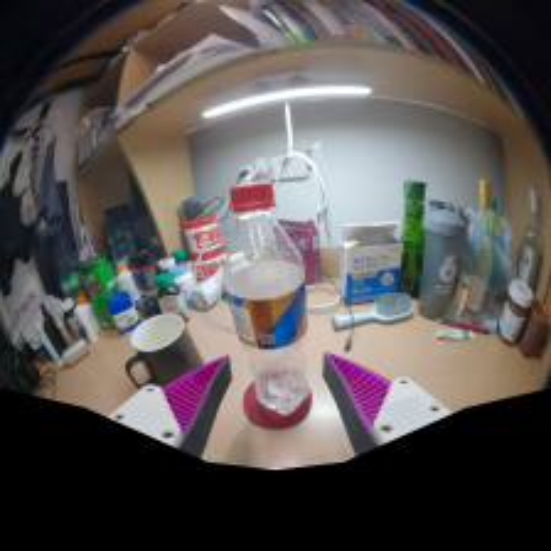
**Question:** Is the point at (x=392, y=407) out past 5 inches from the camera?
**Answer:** No.

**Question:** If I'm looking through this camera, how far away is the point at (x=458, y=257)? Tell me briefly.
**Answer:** Roughly 10.7 inches from the viewpoint.

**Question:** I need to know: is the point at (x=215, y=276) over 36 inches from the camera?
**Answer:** No.

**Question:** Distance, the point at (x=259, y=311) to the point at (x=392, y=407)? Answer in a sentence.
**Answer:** That's roughly 4.0 inches.

